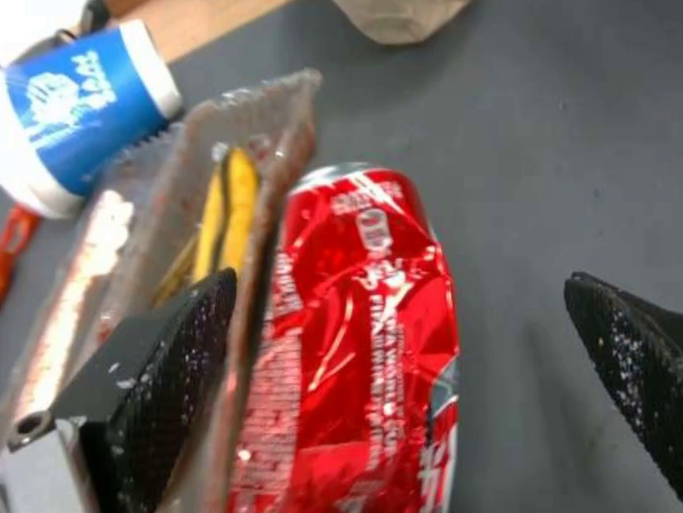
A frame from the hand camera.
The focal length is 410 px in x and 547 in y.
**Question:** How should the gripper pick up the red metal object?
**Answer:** Close the fingers gently around its sides, since its thin wall is already dented and could crumple further.

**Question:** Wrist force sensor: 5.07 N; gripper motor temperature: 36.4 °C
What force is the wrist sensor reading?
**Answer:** The wrist force sensor is reading 5.07 N.

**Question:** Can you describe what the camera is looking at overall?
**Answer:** Several discarded-looking items lie on a dark grey surface, including a dented drink can, clear plastic packaging with something yellow in it, and a cup. The dark fingers of a gripper reach in from the left and right sides. The picture is somewhat blurry.

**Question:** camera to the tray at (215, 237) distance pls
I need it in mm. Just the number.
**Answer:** 207

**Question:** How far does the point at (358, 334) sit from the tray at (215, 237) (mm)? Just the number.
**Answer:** 100

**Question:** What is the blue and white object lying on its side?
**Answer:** A cup

